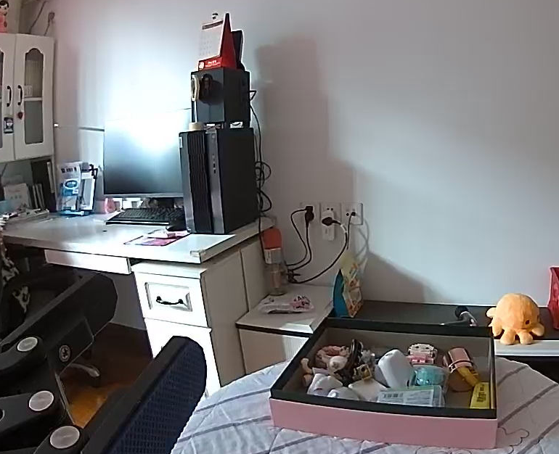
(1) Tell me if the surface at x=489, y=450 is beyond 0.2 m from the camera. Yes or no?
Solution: Yes
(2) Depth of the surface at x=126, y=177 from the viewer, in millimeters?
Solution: Roughly 1980 mm
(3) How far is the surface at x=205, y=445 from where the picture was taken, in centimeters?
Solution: Roughly 51.5 cm
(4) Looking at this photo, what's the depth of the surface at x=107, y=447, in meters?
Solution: Roughly 0.077 m
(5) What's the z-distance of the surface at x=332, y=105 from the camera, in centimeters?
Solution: Roughly 168.3 cm
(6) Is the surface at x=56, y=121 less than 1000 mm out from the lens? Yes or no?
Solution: No
